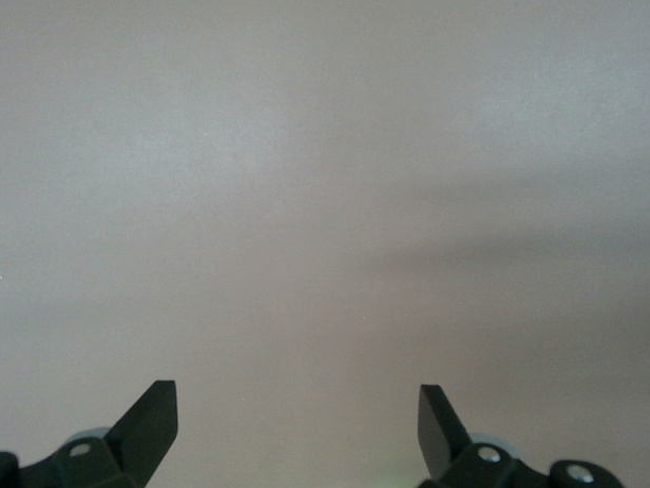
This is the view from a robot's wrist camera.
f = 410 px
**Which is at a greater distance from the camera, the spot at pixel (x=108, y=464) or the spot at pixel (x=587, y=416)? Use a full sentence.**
In this photo, of the spot at pixel (x=108, y=464) and the spot at pixel (x=587, y=416), the more distant one is the spot at pixel (x=587, y=416).

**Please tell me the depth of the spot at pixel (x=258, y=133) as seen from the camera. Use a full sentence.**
The z-distance from the camera to the spot at pixel (x=258, y=133) is 56.4 cm.

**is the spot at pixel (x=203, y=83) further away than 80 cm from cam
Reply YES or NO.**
NO

